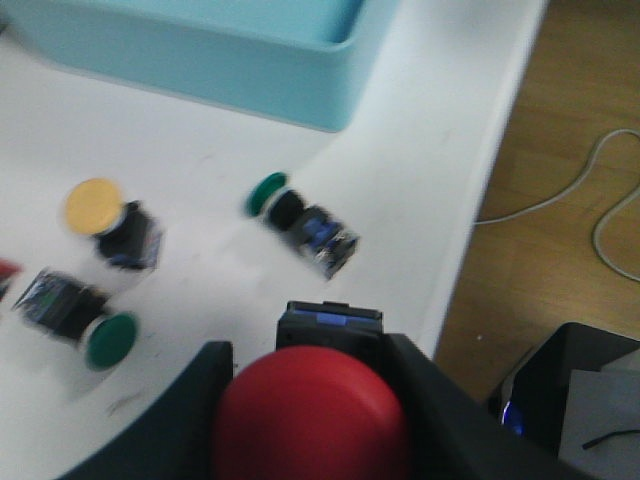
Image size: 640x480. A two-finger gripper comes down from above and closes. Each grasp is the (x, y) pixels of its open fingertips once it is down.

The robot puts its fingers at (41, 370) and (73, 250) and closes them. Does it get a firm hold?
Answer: Yes

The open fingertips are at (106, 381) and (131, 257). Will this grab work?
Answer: No

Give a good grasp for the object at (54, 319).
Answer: [[21, 324], [148, 323]]

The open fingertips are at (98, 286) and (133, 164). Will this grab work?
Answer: Yes

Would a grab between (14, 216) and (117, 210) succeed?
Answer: No

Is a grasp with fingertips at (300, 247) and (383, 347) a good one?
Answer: No

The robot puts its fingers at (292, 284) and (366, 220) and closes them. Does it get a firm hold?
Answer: Yes

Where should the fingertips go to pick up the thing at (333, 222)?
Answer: [[299, 275], [349, 220]]

